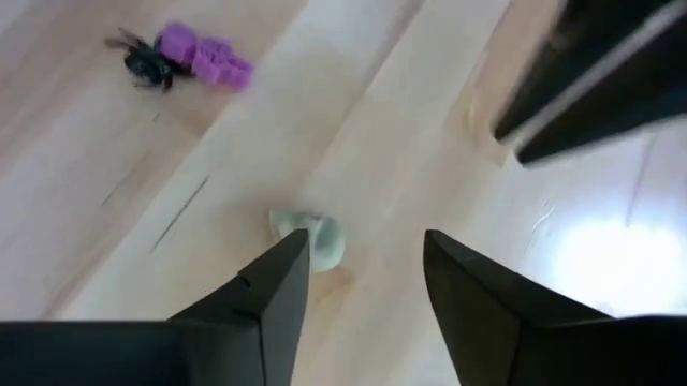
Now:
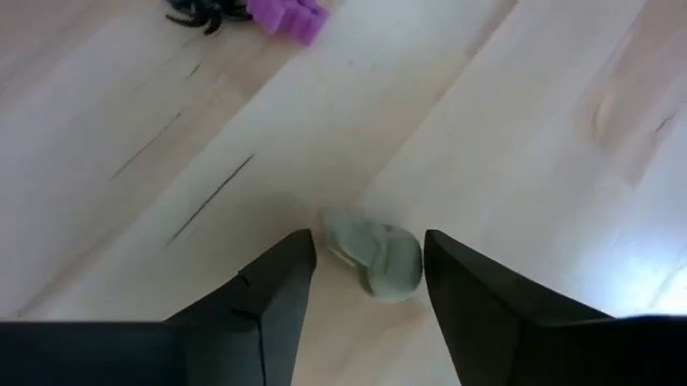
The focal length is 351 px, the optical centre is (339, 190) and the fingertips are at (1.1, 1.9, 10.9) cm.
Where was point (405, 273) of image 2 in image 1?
[332, 249]
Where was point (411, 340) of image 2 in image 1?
[345, 300]
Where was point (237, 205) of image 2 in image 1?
[203, 213]
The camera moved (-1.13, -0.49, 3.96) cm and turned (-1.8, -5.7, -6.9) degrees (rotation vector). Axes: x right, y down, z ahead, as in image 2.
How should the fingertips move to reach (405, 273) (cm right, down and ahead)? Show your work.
Same point in image 1: (332, 249)
Lens distortion: small
With the camera's turn undone = (332, 249) rotated by (1.8, 5.7, 6.9) degrees = (360, 239)
Parallax in x = 360 - 405 = -45 px
Pixels from centre = 360 - 339 = 21 px
Depth = (focal length * move right - pixels from centre * move ahead) / parallax = (351 * (-1.13) - 21 * 3.96) / (-45) = (-396.63 - 83.16) / (-45) = -479.79 / (-45) = 10.7 cm
Right of the camera = (x - centre x) * depth / focal length = (405 - 339) * 10.7 / 351 = 2.0 cm
Down from the camera = (y - centre y) * depth / focal length = (273 - 190) * 10.7 / 351 = 2.5 cm
Offset = (right, down, depth) - fingertips = (2.0, 2.5, 10.7) - (1.1, 1.9, 10.9) = (0.9, 0.6, -0.2) cm
Between the fingers? yes
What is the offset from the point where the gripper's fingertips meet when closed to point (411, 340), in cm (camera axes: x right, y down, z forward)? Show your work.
Same point in image 1: (345, 300)
Lens distortion: small
With the camera's turn undone = (345, 300) rotated by (1.8, 5.7, 6.9) degrees = (367, 291)
Parallax in y = 291 - 340 = -49 px
Pixels from centre = 291 - 190 = 101 px
Depth = (focal length * move down - pixels from centre * move ahead) / parallax = (351 * (-0.49) - 101 * 3.96) / (-49) = (-171.99 - 399.96) / (-49) = -571.95 / (-49) = 11.7 cm
Right of the camera = (x - centre x) * depth / focal length = (411 - 339) * 11.7 / 351 = 2.4 cm
Down from the camera = (y - centre y) * depth / focal length = (340 - 190) * 11.7 / 351 = 5.0 cm
Offset = (right, down, depth) - fingertips = (2.4, 5.0, 11.7) - (1.1, 1.9, 10.9) = (1.3, 3.1, 0.8) cm
Between the fingers? no
